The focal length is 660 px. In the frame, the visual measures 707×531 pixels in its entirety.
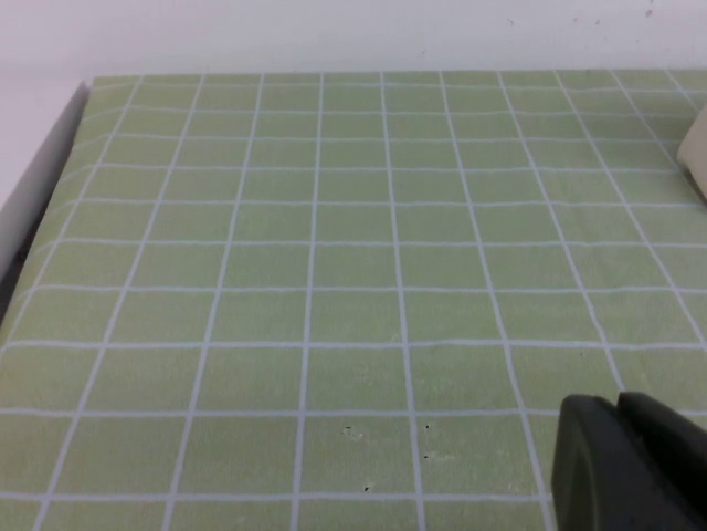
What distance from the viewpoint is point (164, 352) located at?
1.053 feet

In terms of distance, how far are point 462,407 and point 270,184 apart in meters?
0.21

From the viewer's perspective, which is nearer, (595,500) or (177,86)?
(595,500)

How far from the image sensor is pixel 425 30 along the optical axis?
0.55 m

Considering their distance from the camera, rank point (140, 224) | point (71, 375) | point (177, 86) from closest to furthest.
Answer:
point (71, 375), point (140, 224), point (177, 86)

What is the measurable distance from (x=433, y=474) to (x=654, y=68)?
45.7 centimetres

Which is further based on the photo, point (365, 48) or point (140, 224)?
point (365, 48)

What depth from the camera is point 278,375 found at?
0.31 m

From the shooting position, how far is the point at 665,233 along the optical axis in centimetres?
39.5

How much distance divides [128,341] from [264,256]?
89 millimetres

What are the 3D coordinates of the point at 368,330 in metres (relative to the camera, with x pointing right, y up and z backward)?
(0.010, -0.028, -0.333)

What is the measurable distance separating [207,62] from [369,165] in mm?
203

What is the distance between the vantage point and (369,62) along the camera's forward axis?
56.9 cm

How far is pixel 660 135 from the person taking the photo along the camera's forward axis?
48.5 cm

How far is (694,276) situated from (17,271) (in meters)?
0.39

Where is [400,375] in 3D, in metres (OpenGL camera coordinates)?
(0.024, -0.047, -0.311)

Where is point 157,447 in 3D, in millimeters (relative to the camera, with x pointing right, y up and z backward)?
(-80, -72, -281)

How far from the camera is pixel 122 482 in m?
0.27

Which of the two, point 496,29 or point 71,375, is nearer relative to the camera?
point 71,375

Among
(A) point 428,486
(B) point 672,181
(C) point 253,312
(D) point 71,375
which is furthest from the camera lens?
(B) point 672,181

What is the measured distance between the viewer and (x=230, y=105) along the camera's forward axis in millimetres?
513

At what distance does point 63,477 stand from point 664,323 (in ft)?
0.94

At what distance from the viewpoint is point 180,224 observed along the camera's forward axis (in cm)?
39.9
